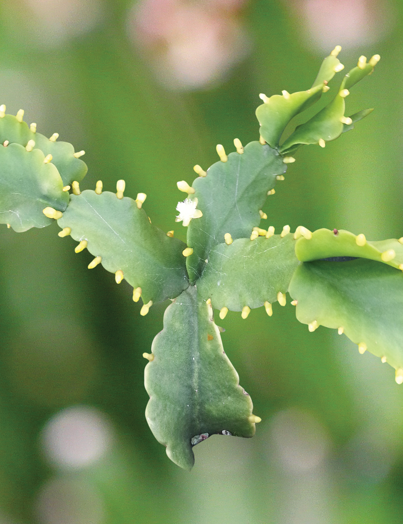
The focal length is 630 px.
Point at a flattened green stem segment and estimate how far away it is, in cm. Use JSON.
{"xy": [193, 382], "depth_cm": 25.8}
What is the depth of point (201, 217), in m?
0.26
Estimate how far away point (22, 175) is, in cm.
25.3
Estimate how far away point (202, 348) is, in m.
0.26
